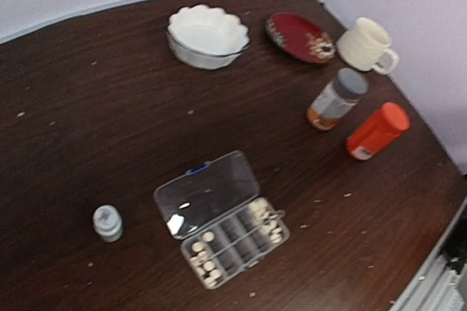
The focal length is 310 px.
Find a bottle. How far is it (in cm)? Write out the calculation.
Pixel: (342, 93)
Endpoints: (324, 89), (348, 110)
Size in pixels = √((348 - 324)² + (110 - 89)²) = 32 px
Real size ≈ 4.9 cm
Depth = focal length × real size / size in pixels = 310 × 4.9 / 32 = 47.5 cm
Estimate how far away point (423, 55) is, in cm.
65.7
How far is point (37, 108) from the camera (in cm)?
34.8
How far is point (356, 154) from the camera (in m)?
0.516
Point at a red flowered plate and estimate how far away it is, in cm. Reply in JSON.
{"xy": [290, 31], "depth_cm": 60.4}
